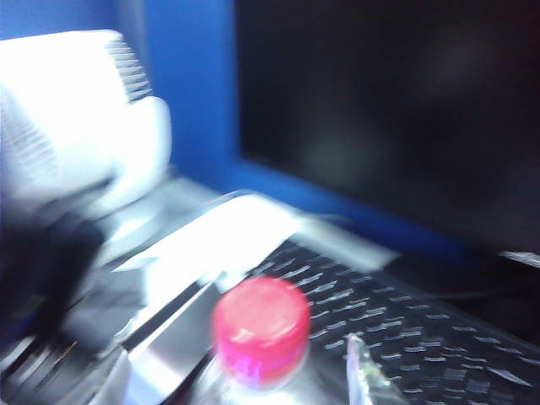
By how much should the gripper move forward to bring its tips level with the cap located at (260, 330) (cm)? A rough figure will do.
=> 3 cm.
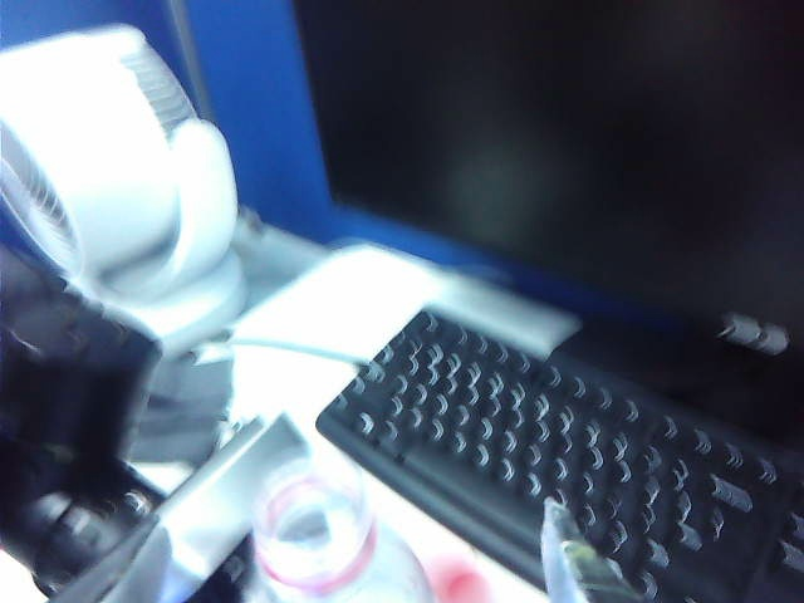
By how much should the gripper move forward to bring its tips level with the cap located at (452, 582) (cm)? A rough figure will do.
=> 15 cm.
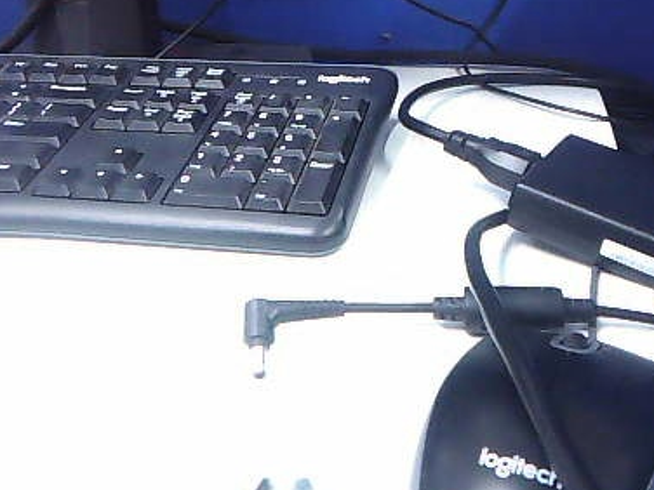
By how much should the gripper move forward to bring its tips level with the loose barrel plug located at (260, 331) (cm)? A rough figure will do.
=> 15 cm.
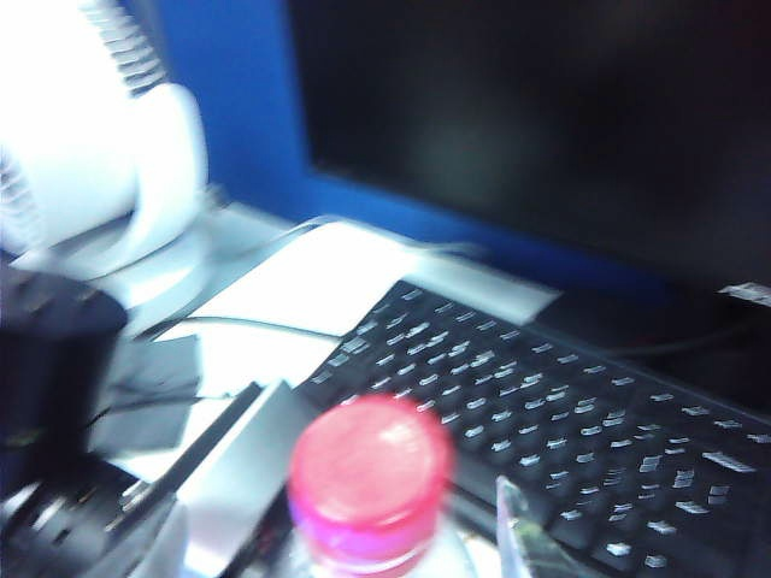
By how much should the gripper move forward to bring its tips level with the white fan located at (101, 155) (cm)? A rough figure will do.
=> 37 cm.
